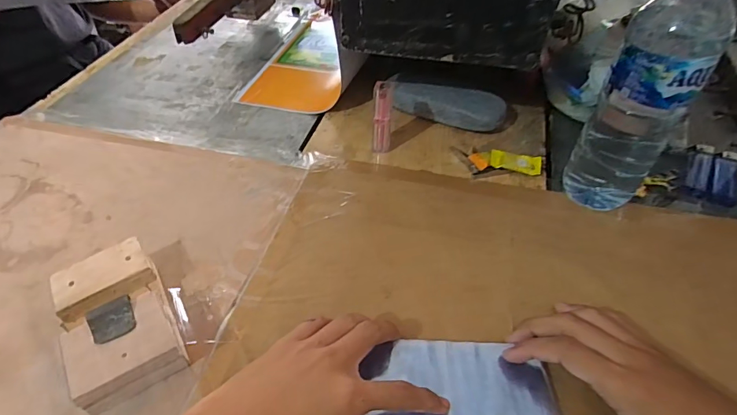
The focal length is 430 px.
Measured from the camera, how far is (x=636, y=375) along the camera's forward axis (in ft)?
0.944

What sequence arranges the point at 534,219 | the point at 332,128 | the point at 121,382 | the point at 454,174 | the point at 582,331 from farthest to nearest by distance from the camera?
the point at 332,128
the point at 454,174
the point at 534,219
the point at 582,331
the point at 121,382

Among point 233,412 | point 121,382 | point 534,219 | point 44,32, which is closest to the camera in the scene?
point 233,412

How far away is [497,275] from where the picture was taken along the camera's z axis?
1.299 ft

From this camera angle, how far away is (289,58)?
0.700 meters

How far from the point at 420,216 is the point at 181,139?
0.328 meters

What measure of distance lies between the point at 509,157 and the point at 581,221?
0.100 m

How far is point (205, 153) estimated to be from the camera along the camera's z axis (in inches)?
20.30

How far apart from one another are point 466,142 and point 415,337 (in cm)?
27.4

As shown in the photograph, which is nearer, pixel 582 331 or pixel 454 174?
pixel 582 331

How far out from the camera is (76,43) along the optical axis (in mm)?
1001

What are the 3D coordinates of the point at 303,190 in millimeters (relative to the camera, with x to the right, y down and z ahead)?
(-73, -19, 467)

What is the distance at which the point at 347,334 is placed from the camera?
0.967 ft

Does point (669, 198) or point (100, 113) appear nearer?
point (669, 198)

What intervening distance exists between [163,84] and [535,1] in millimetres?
520

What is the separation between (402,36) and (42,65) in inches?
36.06

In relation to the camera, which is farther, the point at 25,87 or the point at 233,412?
the point at 25,87

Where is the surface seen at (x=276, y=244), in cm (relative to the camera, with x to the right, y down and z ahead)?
(-9.1, 3.6, 41.1)

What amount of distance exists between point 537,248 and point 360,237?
0.547 feet

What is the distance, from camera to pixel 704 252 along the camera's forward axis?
0.424m

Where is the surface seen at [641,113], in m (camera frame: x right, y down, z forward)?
(0.218, -0.075, 0.376)

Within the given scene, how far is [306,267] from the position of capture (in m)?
0.394

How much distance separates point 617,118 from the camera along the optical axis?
16.06 inches
